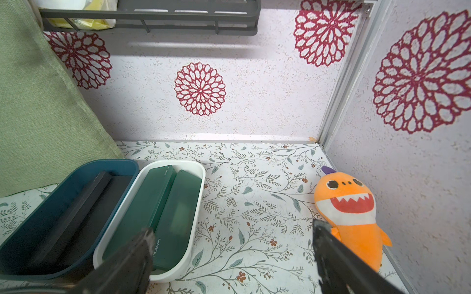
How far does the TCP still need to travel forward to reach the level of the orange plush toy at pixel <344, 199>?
19.5cm
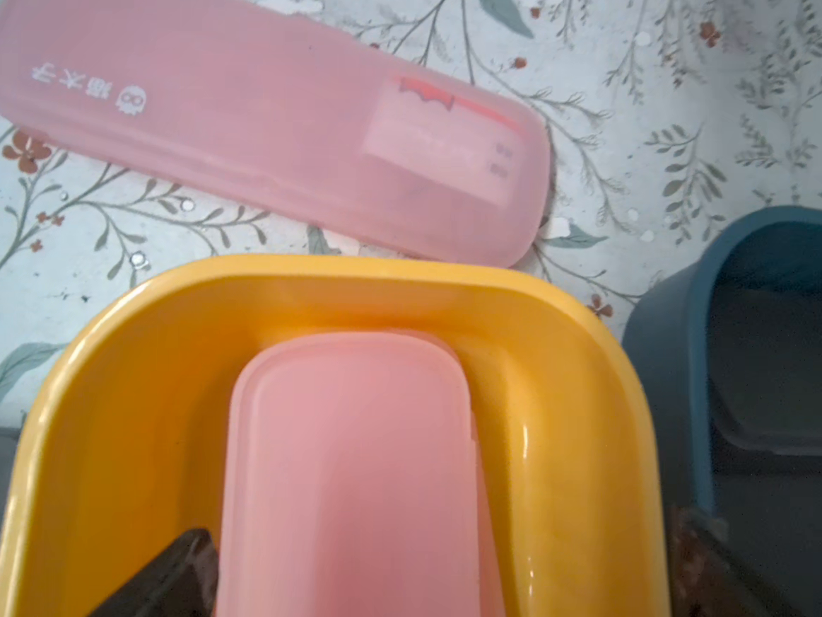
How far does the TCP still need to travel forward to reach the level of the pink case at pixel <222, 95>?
13.5cm
